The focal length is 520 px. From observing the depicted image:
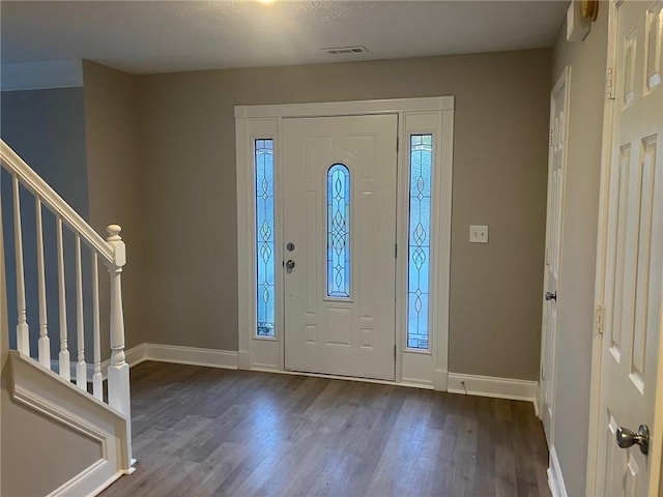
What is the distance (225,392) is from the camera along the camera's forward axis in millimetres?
3795

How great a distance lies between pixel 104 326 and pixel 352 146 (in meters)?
2.35

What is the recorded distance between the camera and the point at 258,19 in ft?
9.26

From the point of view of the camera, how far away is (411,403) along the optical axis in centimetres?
360

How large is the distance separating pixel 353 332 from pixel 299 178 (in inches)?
49.0

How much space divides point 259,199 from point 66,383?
2127 mm

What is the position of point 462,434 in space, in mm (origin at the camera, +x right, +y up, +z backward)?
(785, -1114, -3143)

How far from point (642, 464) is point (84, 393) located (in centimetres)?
223

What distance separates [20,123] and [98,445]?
267cm

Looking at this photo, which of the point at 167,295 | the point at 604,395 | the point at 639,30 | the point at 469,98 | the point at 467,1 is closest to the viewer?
the point at 639,30

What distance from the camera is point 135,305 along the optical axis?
4.38 meters

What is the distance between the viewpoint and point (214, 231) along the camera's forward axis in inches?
167

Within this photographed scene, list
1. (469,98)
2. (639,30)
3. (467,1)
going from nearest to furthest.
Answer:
1. (639,30)
2. (467,1)
3. (469,98)

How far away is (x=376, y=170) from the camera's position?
3.80 m

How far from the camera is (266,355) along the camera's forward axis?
13.9ft

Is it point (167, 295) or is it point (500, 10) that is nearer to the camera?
point (500, 10)

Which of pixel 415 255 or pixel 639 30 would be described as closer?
pixel 639 30

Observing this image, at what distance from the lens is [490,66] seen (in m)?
3.52

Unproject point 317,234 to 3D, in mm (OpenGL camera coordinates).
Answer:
(-106, 106, -3988)

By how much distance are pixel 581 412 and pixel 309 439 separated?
1.61 metres

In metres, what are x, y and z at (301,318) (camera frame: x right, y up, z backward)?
(-0.23, -0.55, -4.12)

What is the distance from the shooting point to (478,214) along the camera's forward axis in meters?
3.63

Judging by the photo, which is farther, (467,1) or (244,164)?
(244,164)
